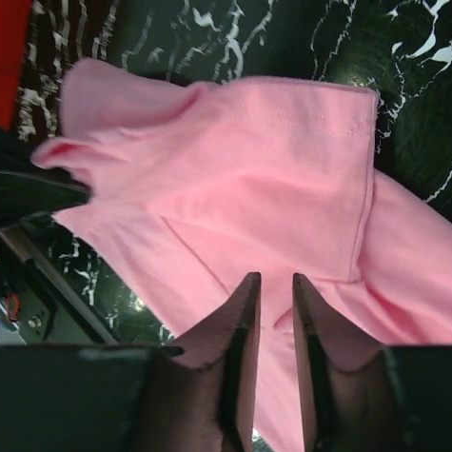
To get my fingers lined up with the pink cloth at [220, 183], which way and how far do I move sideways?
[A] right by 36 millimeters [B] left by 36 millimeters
[B]
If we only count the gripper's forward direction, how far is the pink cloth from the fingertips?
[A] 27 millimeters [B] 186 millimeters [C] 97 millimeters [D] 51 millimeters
[C]
